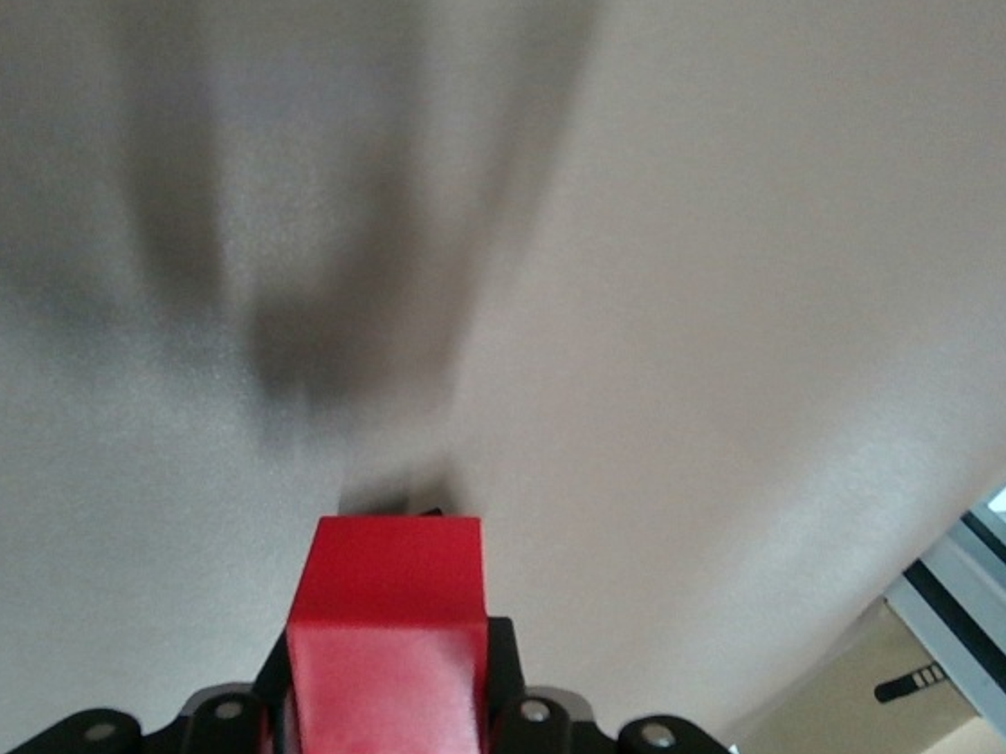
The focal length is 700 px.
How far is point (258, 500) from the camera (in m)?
0.182
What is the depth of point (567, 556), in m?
0.233
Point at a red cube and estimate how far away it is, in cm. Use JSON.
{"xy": [390, 635], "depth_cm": 12.3}
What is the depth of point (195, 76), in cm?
11.1
